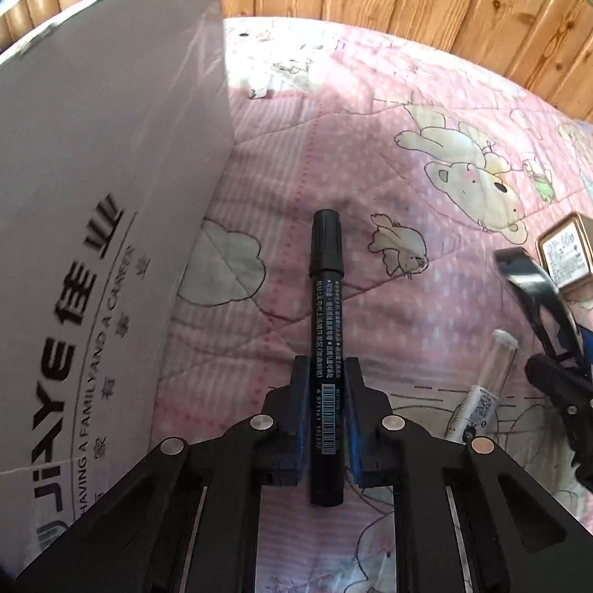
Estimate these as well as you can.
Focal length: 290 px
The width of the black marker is 0.5 inches.
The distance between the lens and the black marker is 5.1 inches.
